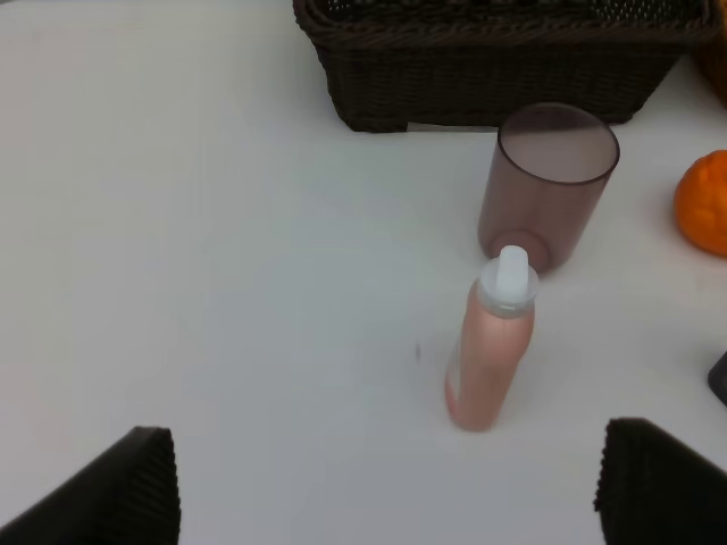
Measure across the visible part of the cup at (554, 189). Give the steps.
True span ≈ 6.4 cm
Edge pixels: (491, 168), (596, 204)
Span in pixels = √((596 − 491)² + (204 − 168)²) = 111 px
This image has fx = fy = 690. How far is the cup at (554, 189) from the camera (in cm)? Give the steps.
Distance = focal length × true span ÷ span in pixels = 690 × 6.4 ÷ 111 = 39.8 cm
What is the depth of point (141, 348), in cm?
42.0
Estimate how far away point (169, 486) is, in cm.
11.9
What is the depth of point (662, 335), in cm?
44.4
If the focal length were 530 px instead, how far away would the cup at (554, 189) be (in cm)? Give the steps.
Distance = focal length × true span ÷ span in pixels = 530 × 6.4 ÷ 111 = 30.6 cm
